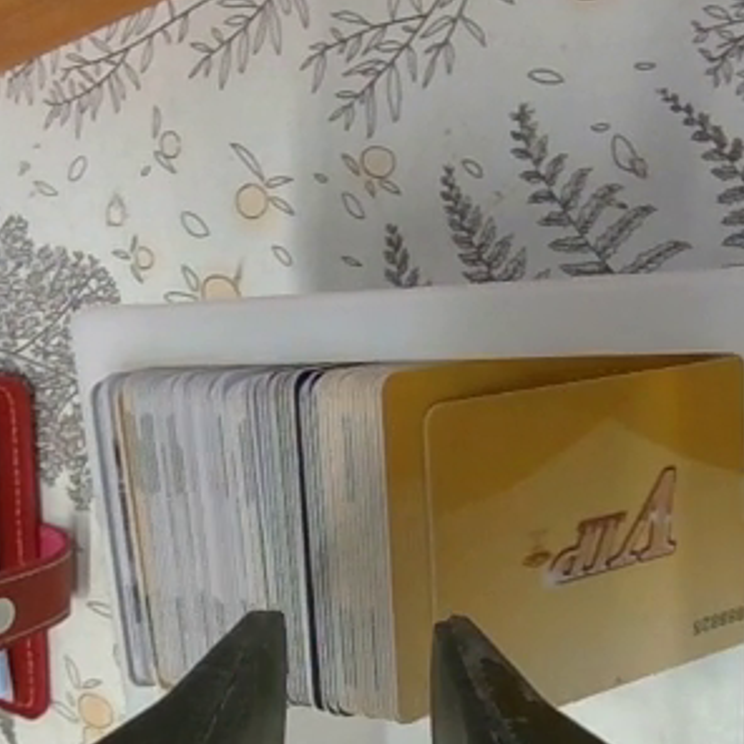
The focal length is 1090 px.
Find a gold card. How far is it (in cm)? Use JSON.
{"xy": [584, 473], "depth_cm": 16.7}
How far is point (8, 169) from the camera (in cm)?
28.5
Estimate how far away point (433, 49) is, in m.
0.22
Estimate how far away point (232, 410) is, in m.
0.16
